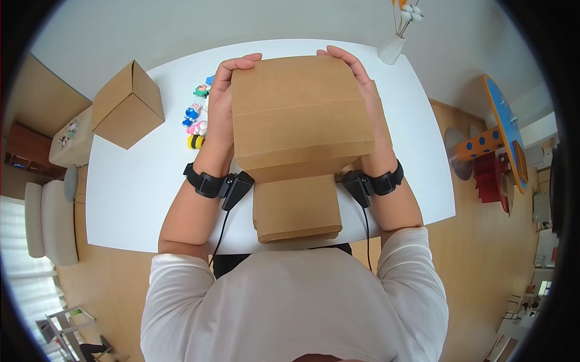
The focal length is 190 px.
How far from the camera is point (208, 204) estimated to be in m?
0.276

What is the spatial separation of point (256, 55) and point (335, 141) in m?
0.167

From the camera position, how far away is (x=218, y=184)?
277 mm

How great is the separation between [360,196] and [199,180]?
263 mm

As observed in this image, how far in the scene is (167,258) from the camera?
0.774 feet

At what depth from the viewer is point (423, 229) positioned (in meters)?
0.260

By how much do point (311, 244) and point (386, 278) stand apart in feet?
0.531

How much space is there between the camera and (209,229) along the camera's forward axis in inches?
11.91

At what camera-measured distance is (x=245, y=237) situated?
387 mm

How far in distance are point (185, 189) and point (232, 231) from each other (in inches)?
5.91

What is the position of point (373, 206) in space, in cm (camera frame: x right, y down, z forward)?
(17.6, 3.1, 31.9)

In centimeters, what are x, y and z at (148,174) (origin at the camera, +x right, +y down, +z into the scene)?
(-35.2, -4.4, 40.8)

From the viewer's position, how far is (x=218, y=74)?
0.657ft

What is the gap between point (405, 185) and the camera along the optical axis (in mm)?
278

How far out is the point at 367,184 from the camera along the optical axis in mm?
287

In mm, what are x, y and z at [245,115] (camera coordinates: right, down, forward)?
(-37, -80, 184)
